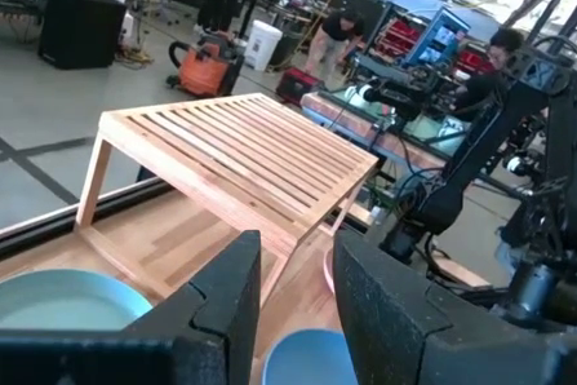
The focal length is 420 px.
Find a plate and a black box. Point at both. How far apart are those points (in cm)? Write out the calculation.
Plate: pixel (47, 300), depth ≈ 42.0 cm
Black box: pixel (84, 13), depth ≈ 313.7 cm
Gap in the image plane ≈ 176.7 cm
Depth gap = 313.7 − 42.0 = 271.7 cm
Total distance = √(gap in the image plane² + depth gap²) = √(176.7² + 271.7²) = 324.1 cm
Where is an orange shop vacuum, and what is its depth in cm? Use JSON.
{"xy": [204, 78], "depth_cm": 359.4}
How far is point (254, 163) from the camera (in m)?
0.49
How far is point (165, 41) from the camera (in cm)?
482.4
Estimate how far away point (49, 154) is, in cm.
221.3
